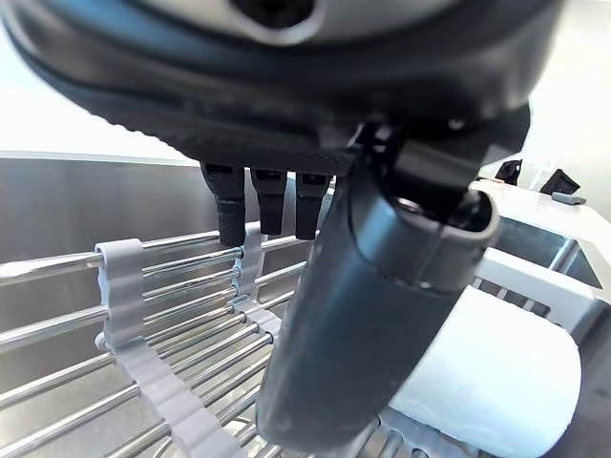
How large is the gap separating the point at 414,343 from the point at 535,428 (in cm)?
8.7

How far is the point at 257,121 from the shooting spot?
0.055m

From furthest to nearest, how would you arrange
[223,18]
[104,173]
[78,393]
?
1. [104,173]
2. [78,393]
3. [223,18]

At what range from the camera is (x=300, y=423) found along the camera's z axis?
8.5cm

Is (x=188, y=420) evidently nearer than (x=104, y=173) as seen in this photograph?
Yes

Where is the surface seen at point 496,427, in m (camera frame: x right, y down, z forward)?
(0.070, 0.074, 0.113)

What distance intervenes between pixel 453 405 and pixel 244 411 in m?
0.108

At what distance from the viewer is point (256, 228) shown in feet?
0.707

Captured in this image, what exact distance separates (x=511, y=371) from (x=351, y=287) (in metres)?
0.095

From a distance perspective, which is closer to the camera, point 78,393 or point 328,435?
point 328,435

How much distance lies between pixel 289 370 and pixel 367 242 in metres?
0.045

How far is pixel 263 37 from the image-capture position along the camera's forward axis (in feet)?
0.140

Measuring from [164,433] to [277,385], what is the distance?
89 millimetres

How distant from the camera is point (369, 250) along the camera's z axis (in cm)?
5.7

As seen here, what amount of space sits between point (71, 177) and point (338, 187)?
27.9cm

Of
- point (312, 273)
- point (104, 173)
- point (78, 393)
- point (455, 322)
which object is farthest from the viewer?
point (104, 173)

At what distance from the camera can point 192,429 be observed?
0.437ft

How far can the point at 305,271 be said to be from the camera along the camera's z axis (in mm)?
73

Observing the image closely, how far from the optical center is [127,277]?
0.162 m

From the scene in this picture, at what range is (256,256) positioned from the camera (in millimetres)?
229

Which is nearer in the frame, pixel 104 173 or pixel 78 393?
pixel 78 393

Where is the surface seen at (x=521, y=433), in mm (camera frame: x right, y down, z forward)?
(79, 75, 111)

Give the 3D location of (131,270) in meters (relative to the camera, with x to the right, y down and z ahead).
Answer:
(-0.105, 0.017, 0.163)
